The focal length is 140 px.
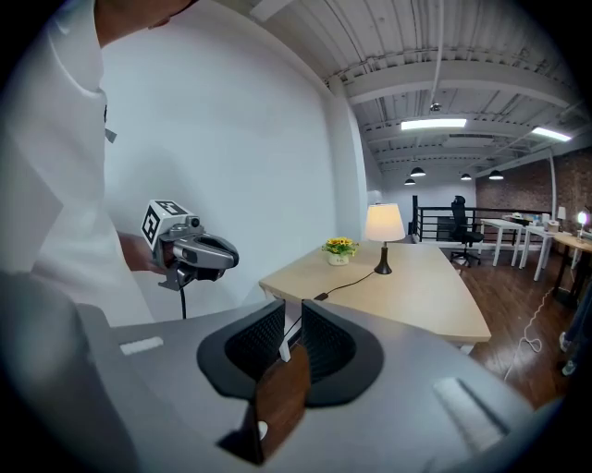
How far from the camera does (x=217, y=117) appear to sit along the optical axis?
51.6cm

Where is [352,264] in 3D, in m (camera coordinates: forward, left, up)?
(0.826, -0.350, -0.199)

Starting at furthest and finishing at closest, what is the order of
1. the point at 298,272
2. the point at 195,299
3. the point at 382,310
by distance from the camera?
the point at 298,272
the point at 195,299
the point at 382,310

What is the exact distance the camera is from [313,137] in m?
1.194

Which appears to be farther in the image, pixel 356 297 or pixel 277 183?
pixel 277 183

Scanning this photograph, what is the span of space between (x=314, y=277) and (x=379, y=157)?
5.673 metres

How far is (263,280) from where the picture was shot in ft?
2.421

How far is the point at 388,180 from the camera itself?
5.165 metres

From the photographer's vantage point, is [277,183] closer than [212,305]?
No

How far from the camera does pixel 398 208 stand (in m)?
0.580

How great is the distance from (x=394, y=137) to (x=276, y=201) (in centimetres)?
383.6

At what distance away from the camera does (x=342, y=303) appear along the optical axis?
19.10 inches

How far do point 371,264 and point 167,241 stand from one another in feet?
3.013

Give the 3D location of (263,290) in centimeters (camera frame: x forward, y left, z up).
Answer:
(77.4, 19.8, -33.9)

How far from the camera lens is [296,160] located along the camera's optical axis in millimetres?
1005

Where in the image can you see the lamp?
[386,229]

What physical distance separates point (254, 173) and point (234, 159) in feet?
0.445

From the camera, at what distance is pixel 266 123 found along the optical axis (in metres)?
0.758
